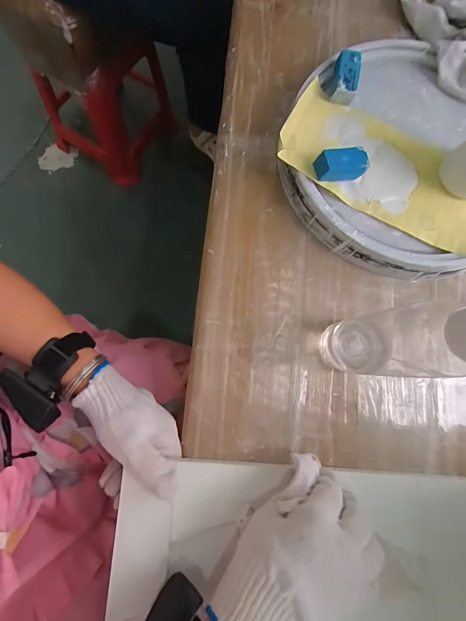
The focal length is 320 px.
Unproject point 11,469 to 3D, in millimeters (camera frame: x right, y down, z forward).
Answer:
(-189, 134, 274)

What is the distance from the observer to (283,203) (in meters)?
0.380

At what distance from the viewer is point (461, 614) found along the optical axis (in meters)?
0.321

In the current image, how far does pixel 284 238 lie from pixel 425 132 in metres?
0.219

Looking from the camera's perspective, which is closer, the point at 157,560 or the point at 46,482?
the point at 157,560

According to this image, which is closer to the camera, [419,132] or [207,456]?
[207,456]

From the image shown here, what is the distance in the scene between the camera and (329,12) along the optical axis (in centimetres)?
42.7

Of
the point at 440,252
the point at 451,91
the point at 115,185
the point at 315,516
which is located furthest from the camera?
the point at 115,185

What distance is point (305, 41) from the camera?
1.387 ft

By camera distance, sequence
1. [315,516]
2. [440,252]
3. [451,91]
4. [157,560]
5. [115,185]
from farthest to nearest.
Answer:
[115,185] > [451,91] > [440,252] > [157,560] > [315,516]

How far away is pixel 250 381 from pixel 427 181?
12.11 inches

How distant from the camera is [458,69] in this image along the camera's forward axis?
392 millimetres

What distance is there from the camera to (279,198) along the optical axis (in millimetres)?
381

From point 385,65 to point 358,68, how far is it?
0.207ft

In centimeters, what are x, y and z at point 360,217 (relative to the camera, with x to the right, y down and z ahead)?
(14.0, -10.6, 36.3)

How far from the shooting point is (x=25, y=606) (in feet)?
1.119

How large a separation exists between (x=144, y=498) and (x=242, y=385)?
0.140 meters

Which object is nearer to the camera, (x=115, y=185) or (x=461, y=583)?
(x=461, y=583)

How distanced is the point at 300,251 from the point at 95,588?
0.436 metres

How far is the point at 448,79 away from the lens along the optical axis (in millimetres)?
394

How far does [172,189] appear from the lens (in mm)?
1272

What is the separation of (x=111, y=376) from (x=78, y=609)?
0.249 m

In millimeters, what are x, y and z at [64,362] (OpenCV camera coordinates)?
(-170, 50, 317)
